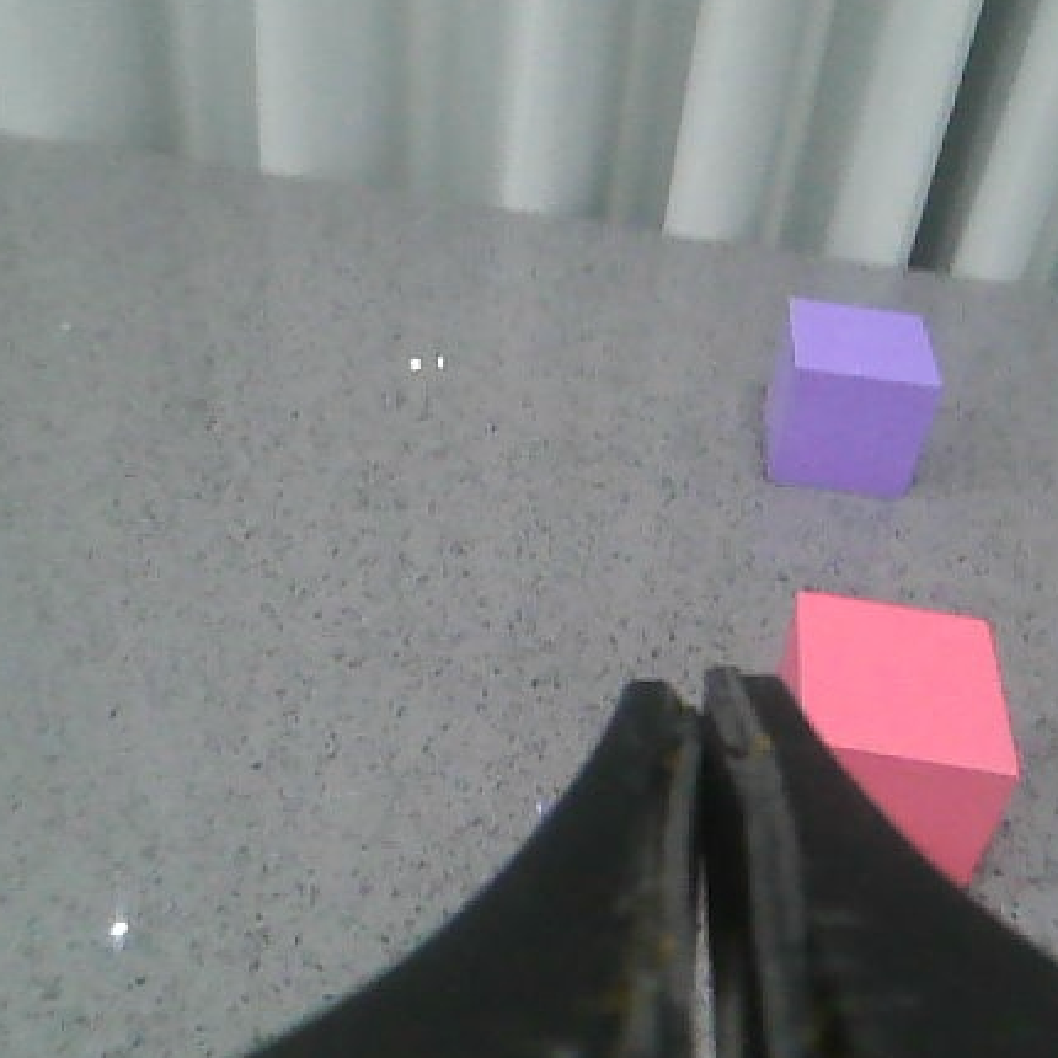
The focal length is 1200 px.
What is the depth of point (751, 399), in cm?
56.9
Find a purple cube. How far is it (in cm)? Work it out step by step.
Position in the image: (857, 385)
Endpoints: (840, 488), (865, 308)
Size in pixels = sqrt((865 - 840)^2 + (488 - 308)^2) = 182 px
Physical size: about 8.0 cm
Depth = focal length * physical size / size in pixels = 1200 * 8.0 / 182 = 52.7 cm
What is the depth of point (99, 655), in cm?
38.7
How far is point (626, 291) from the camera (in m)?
0.64
